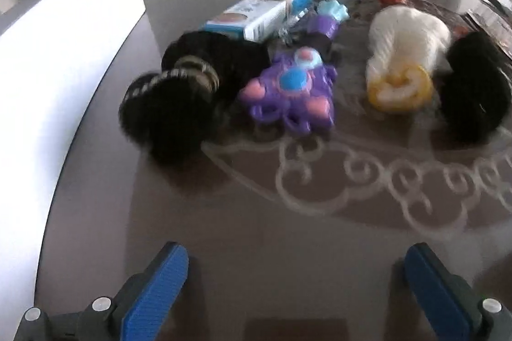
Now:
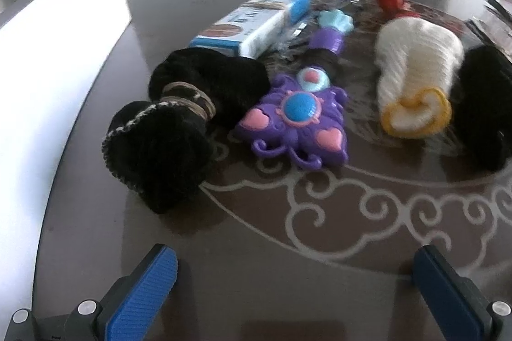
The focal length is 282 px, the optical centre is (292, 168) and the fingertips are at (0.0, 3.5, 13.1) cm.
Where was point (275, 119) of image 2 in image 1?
[271, 89]
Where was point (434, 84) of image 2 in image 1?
[417, 63]
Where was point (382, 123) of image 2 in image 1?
[369, 97]
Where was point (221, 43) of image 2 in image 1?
[227, 28]
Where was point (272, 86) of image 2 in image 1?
[271, 64]
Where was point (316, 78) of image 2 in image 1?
[309, 56]
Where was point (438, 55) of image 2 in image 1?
[423, 38]
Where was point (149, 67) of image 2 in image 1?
[161, 50]
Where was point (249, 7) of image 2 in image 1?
out of view
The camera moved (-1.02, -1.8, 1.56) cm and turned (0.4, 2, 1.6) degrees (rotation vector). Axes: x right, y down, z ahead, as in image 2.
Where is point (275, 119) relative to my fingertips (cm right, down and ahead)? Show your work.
Same point in image 1: (271, 89)
Lens distortion: too large to triangulate
Depth ≈ 13.6 cm
Right of the camera = (x - centre x) × depth / focal length = (275 - 292) × 13.6 / 282 = -0.8 cm
Down from the camera = (y - centre y) × depth / focal length = (119 - 168) × 13.6 / 282 = -2.4 cm
Offset = (right, down, depth) - fingertips = (-0.8, -2.4, 13.6) - (0.0, 3.5, 13.1) = (-0.8, -5.9, 0.5) cm
If I closed now, would that point be between the fingertips? no
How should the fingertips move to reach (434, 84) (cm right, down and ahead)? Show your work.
Same point in image 1: (417, 63)
Lens distortion: large, but it mostly cancels out here
Corrected for the turn = (417, 63) rotated by (-0.4, -2, -1.6) degrees = (402, 63)
Parallax in x = 402 - 434 = -32 px
Pixels from centre = 402 - 292 = 110 px
Depth = (focal length × move right - pixels from centre × move ahead) / parallax = (282 × (-1.02) - 110 × 1.56) / (-32) = (-287.64 - 171.6) / (-32) = -459.24 / (-32) = 14.4 cm
Right of the camera ≈ 8.3 cm
Down from the camera ≈ -4.9 cm
Offset = (right, down, depth) - fingertips = (8.3, -4.9, 14.4) - (0.0, 3.5, 13.1) = (8.3, -8.4, 1.3) cm
If I closed now, would that point be between the fingertips? no
